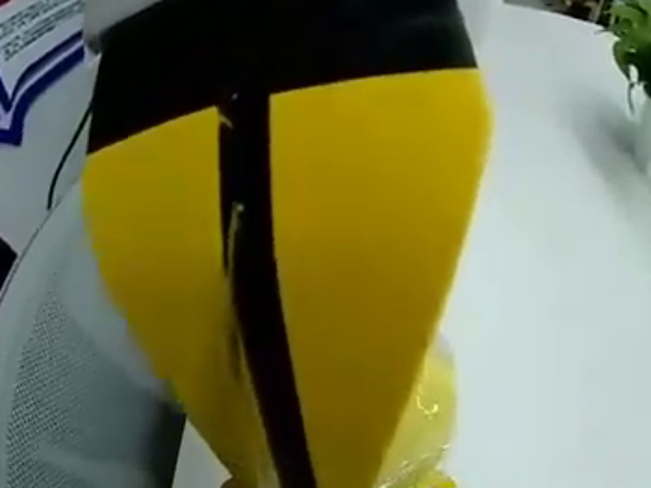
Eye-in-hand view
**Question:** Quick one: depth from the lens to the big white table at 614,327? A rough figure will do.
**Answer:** Looks like 0.33 meters.

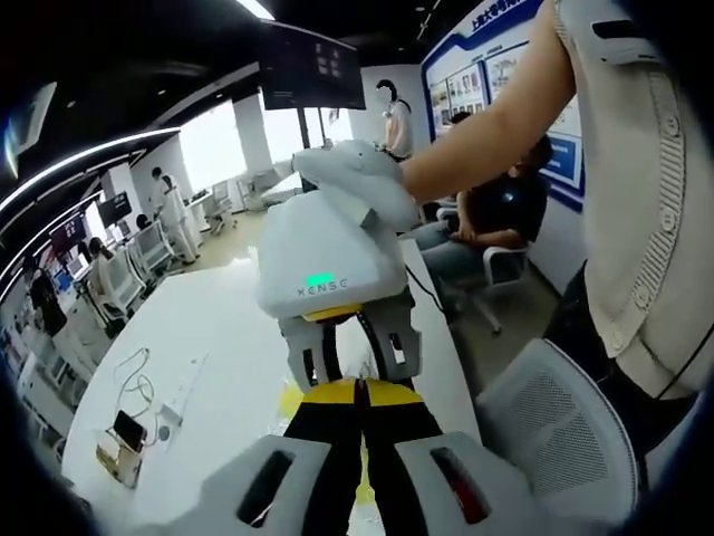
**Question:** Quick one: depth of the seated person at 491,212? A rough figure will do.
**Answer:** Looks like 1.01 meters.

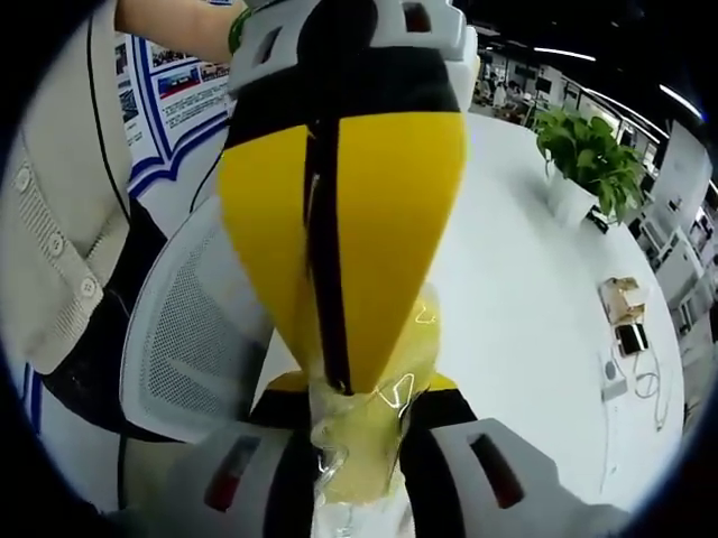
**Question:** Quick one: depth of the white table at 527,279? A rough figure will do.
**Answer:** Looks like 0.36 meters.

